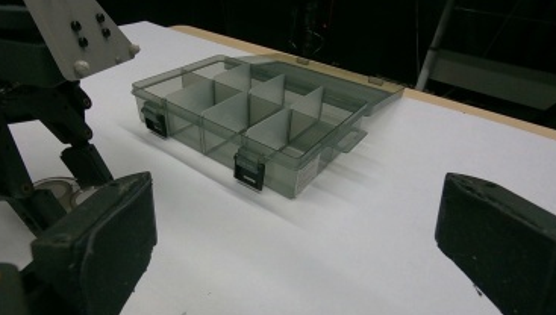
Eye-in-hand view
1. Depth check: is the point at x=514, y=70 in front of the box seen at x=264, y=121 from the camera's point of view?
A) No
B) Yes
A)
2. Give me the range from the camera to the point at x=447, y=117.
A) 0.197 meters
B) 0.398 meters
B)
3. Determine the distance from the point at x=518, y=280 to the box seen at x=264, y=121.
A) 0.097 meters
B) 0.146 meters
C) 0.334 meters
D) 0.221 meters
D)
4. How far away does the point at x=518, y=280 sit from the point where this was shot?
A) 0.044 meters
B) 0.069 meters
B)
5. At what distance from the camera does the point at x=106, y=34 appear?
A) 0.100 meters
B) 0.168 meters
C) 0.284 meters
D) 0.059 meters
B)
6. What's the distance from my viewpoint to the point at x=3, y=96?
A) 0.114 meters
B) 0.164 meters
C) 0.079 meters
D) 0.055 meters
B)
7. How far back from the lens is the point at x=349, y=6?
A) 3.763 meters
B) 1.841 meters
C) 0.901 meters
B)
